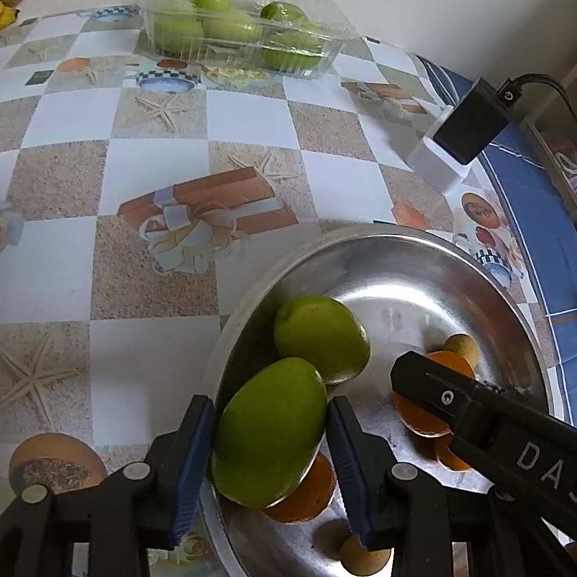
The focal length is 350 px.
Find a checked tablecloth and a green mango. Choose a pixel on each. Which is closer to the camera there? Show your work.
Checked tablecloth: at (42, 275), depth ≈ 16.2 cm
Green mango: at (269, 433), depth ≈ 11.0 cm
Compare the depths: 11.0 < 16.2
Answer: green mango
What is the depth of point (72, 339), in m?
0.16
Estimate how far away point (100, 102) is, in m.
0.21
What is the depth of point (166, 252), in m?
0.18
